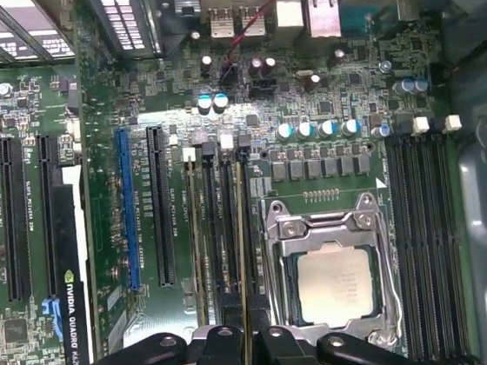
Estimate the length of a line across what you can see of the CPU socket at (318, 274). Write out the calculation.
Actual size ~ 7.5 cm
Opposite edges: (268, 279), (391, 269)
Size in pixels = sqrt((391 - 268)**2 + (279 - 269)**2) = 123 px
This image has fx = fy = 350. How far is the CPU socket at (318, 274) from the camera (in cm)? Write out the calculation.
Distance from the camera = focal length * actual size / size in pixels = 350 * 7.5 / 123 = 21.3 cm
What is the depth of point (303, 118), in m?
0.210
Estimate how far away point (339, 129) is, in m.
0.211
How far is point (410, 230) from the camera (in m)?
0.211
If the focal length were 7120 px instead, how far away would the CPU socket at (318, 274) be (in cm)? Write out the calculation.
Distance from the camera = focal length * actual size / size in pixels = 7120 * 7.5 / 123 = 434.1 cm
